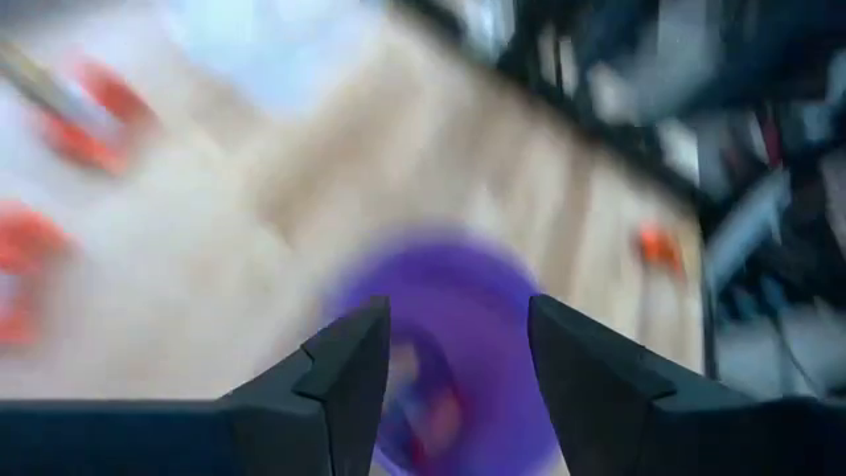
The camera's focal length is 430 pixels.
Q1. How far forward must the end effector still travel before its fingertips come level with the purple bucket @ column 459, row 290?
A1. around 0.169 m

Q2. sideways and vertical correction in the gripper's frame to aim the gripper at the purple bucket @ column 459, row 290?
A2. right 0.012 m, down 0.076 m

